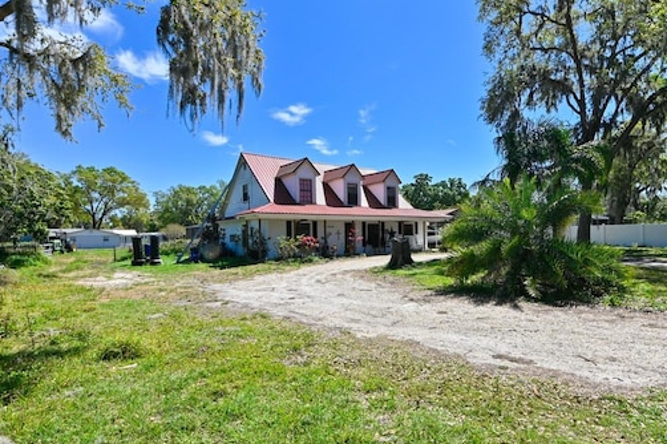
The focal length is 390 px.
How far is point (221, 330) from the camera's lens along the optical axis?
603 cm

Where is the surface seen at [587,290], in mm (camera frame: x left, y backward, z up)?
(-5199, -7558, -1402)

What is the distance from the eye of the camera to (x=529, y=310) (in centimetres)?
677

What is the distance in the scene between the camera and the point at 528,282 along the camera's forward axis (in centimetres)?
799

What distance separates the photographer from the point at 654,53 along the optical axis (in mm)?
15295

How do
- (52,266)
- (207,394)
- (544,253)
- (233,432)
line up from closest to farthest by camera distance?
1. (233,432)
2. (207,394)
3. (544,253)
4. (52,266)

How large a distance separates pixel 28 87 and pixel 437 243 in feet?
74.1

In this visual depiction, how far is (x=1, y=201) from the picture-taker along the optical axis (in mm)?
18317

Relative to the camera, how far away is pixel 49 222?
72.1ft

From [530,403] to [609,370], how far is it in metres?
1.37

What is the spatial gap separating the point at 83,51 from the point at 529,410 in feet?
26.5

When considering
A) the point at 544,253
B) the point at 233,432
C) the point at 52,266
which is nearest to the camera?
the point at 233,432

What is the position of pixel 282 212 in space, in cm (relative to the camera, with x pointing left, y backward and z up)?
(235, -1867, 44)

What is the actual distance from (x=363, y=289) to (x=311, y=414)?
6.95m

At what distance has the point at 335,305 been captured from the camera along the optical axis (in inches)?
314

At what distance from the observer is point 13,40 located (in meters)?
6.22

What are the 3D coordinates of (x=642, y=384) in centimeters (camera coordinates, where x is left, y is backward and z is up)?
(-292, -344, -154)

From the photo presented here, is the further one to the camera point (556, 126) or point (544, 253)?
point (556, 126)

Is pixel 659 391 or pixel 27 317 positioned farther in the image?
pixel 27 317

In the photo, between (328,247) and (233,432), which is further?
(328,247)

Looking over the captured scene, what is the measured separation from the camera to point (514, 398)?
10.8ft

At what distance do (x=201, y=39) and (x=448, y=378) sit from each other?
5.78 meters

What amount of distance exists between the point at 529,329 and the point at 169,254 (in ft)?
77.8
